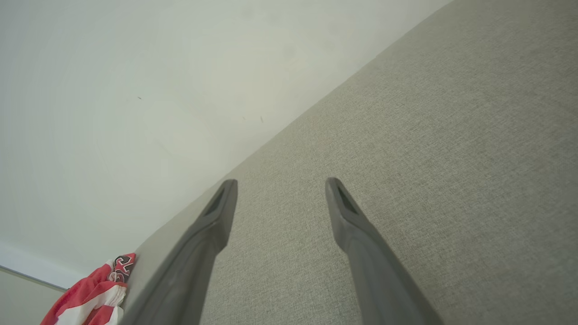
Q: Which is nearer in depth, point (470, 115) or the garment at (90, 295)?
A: point (470, 115)
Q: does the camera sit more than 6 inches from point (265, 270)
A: Yes.
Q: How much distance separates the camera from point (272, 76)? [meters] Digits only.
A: 0.542
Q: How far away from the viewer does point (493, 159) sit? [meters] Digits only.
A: 0.157
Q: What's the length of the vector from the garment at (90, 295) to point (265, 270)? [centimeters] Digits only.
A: 42.5
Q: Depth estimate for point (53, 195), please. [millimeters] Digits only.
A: 721
